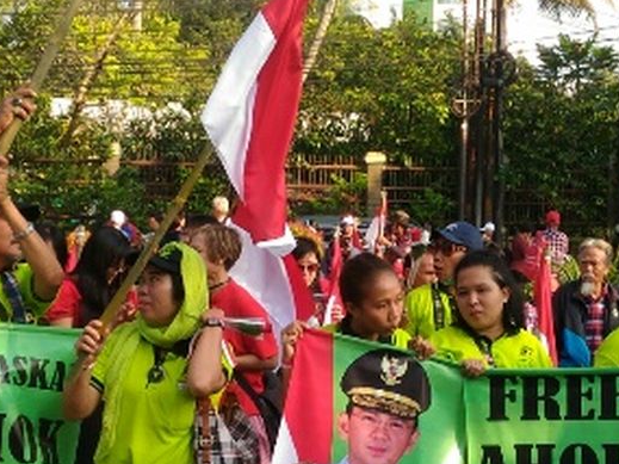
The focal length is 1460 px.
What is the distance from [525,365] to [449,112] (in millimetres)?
25175

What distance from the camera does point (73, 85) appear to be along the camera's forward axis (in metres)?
30.7

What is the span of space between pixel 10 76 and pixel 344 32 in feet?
37.4

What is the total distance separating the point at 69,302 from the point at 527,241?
204 inches

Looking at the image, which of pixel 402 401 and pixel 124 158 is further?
pixel 124 158

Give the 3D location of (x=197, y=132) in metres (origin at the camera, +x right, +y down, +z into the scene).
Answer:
(-2.27, -2.00, 29.91)

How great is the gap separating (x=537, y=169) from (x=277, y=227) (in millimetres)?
23839

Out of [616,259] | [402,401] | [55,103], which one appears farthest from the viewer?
[55,103]

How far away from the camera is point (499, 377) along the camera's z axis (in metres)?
5.18

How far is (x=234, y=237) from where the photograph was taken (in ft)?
20.2

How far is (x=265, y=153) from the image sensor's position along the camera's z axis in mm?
5536

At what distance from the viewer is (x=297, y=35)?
5727mm

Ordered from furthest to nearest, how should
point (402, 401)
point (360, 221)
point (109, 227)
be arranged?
point (360, 221) → point (109, 227) → point (402, 401)

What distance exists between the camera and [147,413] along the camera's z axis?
4.81 meters

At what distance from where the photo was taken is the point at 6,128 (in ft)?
16.5

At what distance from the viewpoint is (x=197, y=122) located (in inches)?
1177

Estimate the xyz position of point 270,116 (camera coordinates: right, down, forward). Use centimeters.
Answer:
(-15, -44, 559)

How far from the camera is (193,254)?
4942 millimetres

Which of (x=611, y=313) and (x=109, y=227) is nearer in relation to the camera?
(x=109, y=227)

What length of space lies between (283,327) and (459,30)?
34.3 meters

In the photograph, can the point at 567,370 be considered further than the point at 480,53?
No

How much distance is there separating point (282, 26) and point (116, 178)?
23.0 metres

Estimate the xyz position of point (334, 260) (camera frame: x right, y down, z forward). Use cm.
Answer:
(24, 28, 1404)
